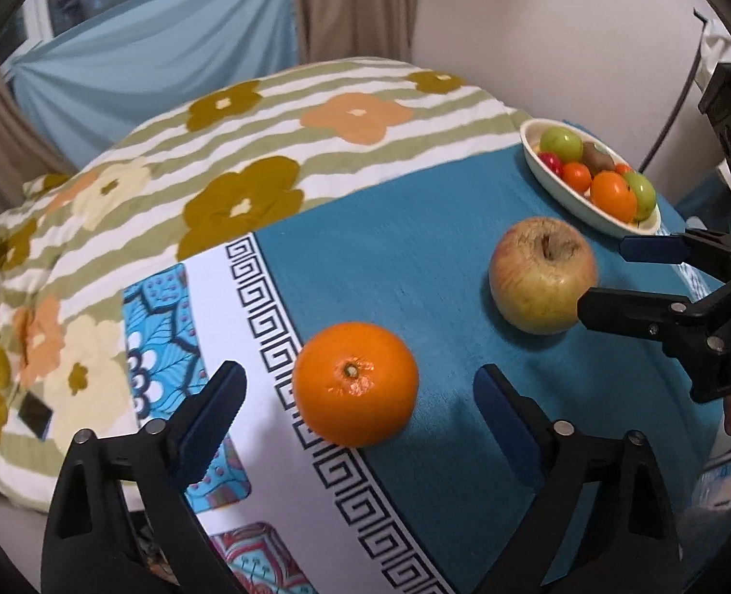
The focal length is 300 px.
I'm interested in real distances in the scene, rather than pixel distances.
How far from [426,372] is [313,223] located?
0.143m

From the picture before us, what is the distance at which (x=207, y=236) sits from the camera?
47.6 cm

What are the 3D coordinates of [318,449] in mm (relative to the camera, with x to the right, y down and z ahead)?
(-25, 83, 145)

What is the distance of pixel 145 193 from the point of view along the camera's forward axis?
0.541m

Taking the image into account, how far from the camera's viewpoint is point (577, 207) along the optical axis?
211mm

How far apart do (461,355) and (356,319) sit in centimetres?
6.9

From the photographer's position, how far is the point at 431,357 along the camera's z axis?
0.568 ft

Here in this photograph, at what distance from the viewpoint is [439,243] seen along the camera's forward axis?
219mm

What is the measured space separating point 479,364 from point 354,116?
2.319 feet

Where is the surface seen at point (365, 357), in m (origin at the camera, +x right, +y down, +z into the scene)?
(0.000, 0.025, 0.124)

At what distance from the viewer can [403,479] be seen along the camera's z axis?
137mm

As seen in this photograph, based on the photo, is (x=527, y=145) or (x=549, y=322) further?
(x=527, y=145)

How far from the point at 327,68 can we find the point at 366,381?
3.607 feet

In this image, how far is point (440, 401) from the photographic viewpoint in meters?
0.160

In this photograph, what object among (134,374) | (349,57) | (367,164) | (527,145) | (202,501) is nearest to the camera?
(202,501)

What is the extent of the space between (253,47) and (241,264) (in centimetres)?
136.1

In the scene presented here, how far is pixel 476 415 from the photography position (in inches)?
6.08

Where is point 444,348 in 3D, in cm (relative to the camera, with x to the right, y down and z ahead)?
(4.8, 3.2, 17.6)

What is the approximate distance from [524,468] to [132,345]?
24.2 cm

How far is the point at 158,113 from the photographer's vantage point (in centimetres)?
88.4

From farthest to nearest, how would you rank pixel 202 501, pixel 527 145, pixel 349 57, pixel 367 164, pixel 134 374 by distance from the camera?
1. pixel 349 57
2. pixel 367 164
3. pixel 527 145
4. pixel 134 374
5. pixel 202 501

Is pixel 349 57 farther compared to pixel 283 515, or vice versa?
pixel 349 57

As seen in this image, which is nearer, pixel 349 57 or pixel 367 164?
pixel 367 164
